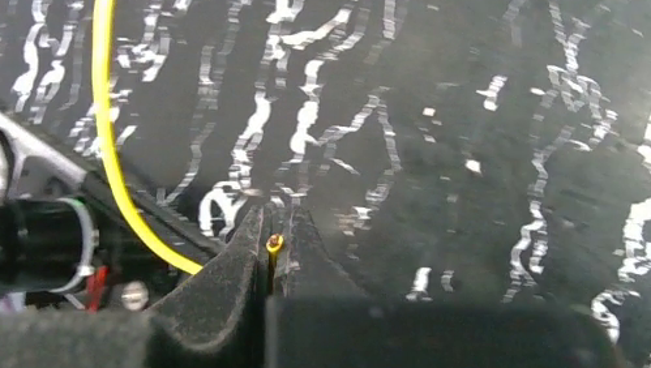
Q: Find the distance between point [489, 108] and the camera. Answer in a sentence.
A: Its depth is about 10.2 inches.
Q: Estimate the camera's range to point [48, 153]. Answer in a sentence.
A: I'd say 17.4 inches.
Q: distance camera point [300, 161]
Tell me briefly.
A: 12.3 inches from the camera.
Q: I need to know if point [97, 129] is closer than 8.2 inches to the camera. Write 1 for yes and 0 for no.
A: 0
